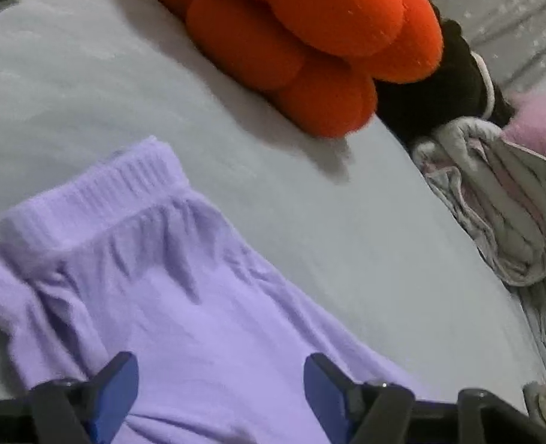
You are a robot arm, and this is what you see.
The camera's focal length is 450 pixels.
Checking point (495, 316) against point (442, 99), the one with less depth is point (495, 316).
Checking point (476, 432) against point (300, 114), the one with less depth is point (476, 432).
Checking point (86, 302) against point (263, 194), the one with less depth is point (86, 302).
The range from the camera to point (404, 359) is 37 centimetres.
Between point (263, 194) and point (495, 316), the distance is 68 centimetres.
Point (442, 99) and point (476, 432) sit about 113 centimetres from each other.
